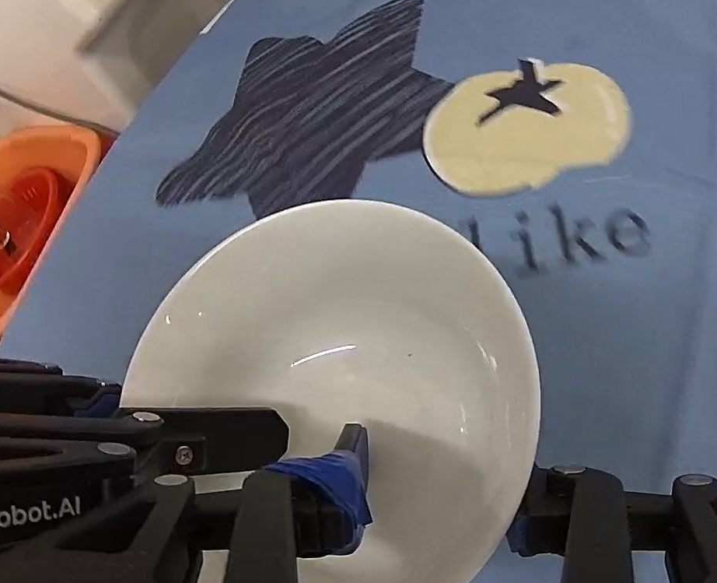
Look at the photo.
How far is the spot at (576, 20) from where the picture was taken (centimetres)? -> Approximately 30.8 cm.
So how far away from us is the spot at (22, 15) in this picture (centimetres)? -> 44.4 cm, roughly.
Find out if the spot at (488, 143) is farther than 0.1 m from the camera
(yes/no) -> Yes
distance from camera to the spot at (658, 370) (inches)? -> Approximately 7.8 in.
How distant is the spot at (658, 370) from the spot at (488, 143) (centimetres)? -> My estimate is 14.4 cm.
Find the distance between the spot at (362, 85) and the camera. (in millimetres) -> 343 mm.
